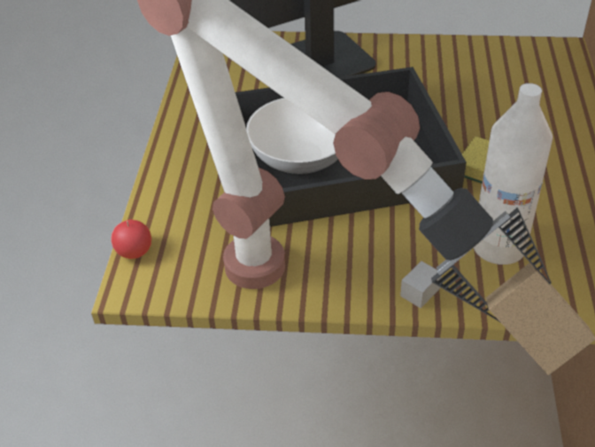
Of the point at (476, 162) and the box seen at (539, 318), the one in front from the camera's view is the box seen at (539, 318).
In camera coordinates, the block seen at (419, 285) has a depth of 1.25 m.
In the depth comparison of the bowl seen at (290, 138) and the point at (223, 172), the closer one is the point at (223, 172).
From the viewpoint of this photo, the bottle seen at (514, 172) is 1.19 m away.
The scene depth at the point at (535, 121) is 1.16 m.
